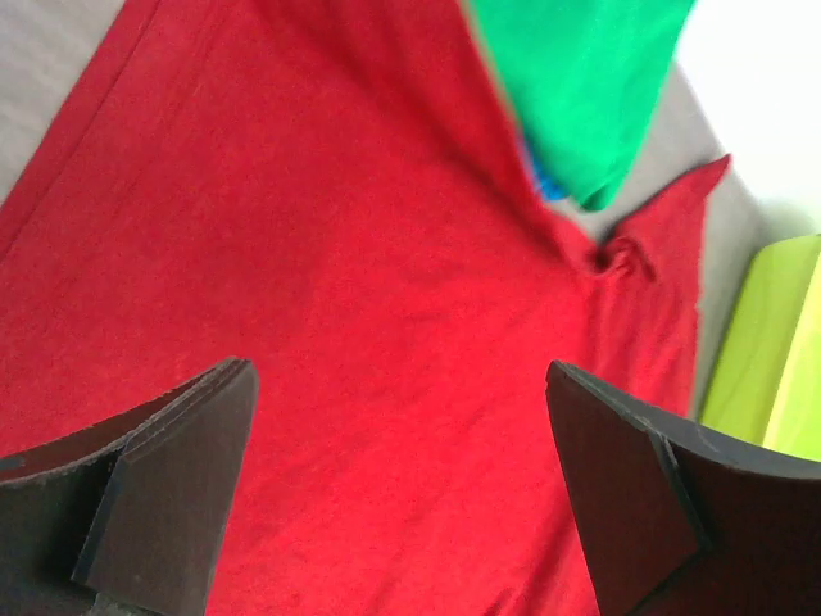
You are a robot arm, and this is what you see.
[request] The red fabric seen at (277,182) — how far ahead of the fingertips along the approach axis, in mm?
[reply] 130 millimetres.
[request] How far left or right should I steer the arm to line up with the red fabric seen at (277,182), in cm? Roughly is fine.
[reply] 6 centimetres left.
